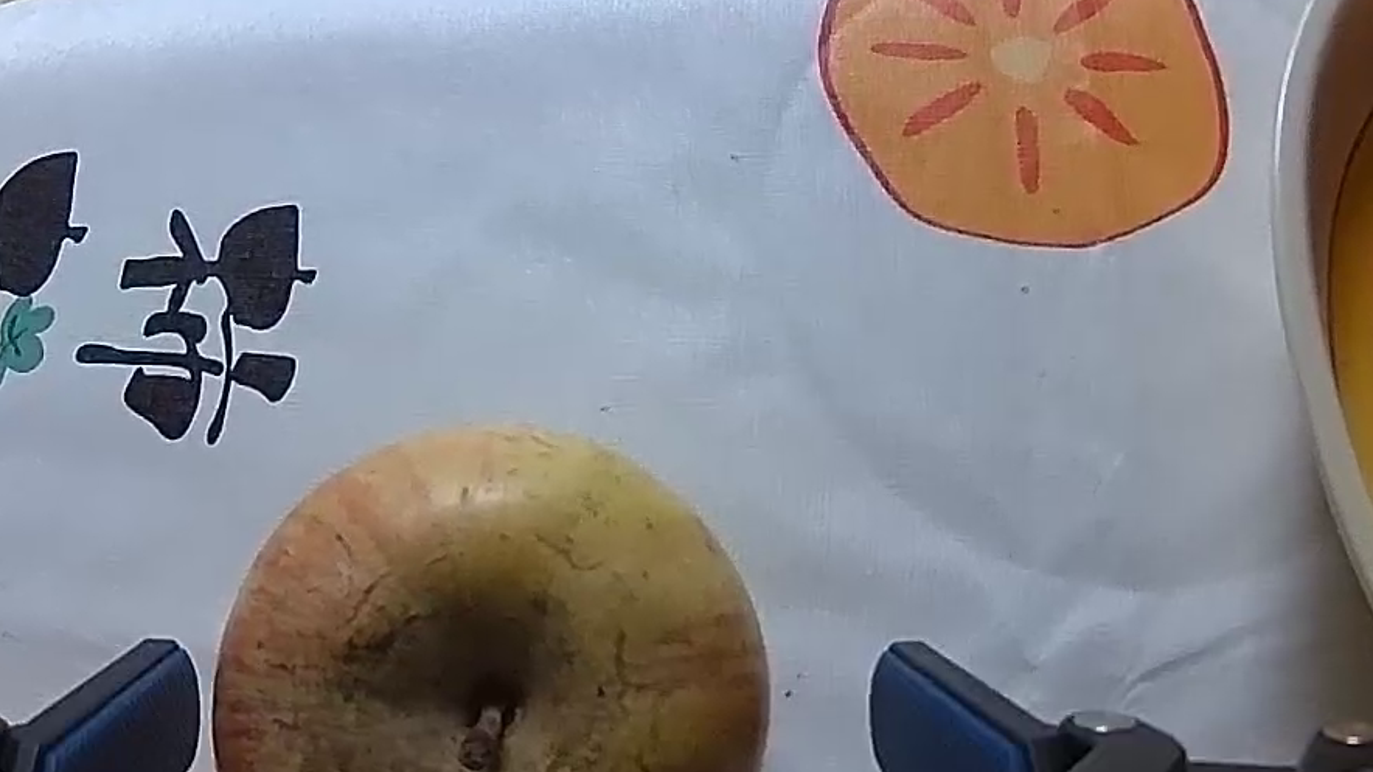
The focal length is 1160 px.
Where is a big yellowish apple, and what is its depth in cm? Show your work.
Pixel: (491, 705)
Opposite edges: (215, 699), (768, 699)
Apparent size = 768 − 215 = 553 px
Real size ≈ 6.0 cm
Distance = focal length × real size ÷ apparent size = 1160 × 6.0 ÷ 553 = 12.6 cm
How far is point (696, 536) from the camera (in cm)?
12.3
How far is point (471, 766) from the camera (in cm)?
11.3
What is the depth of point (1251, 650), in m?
0.15
